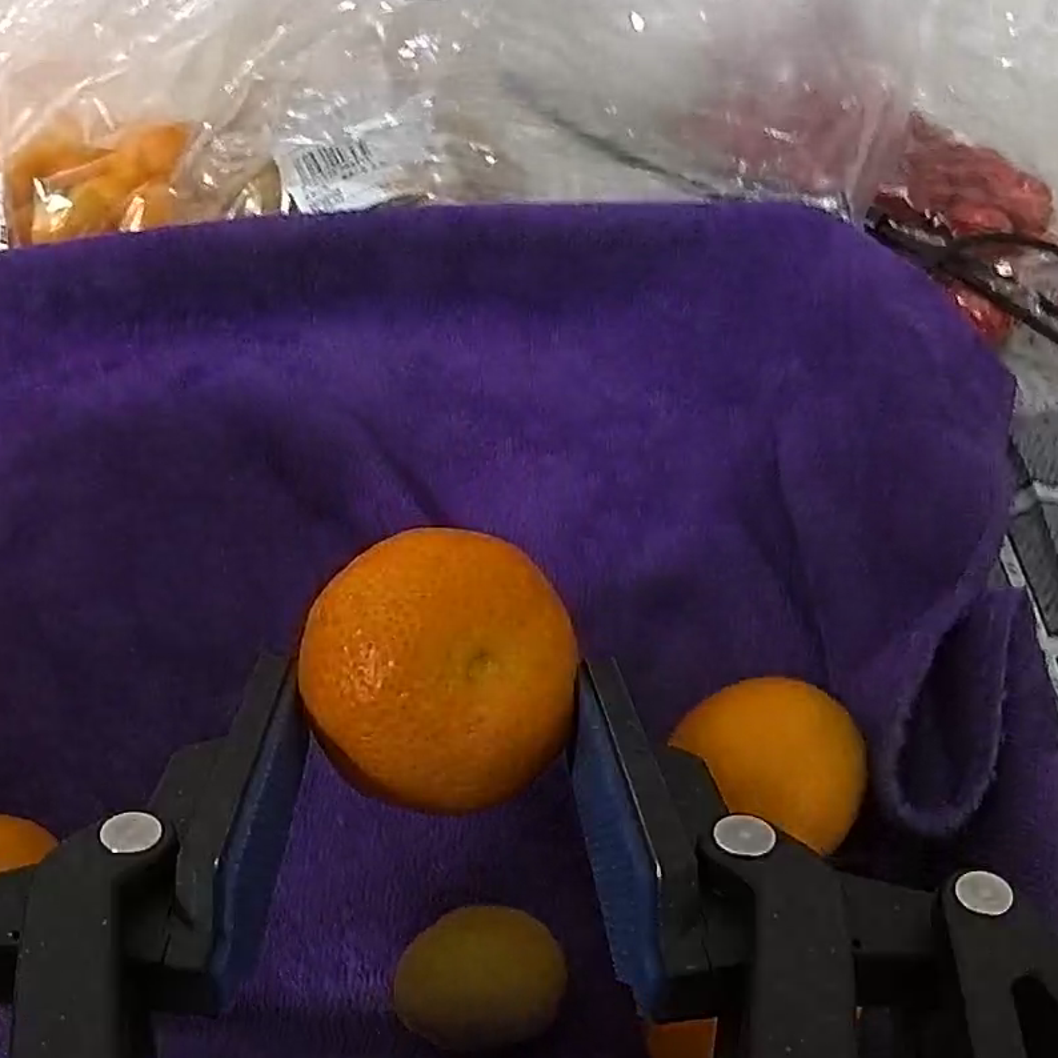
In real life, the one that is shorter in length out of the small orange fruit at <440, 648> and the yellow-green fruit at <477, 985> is the yellow-green fruit.
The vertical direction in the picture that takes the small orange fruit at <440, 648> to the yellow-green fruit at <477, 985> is down.
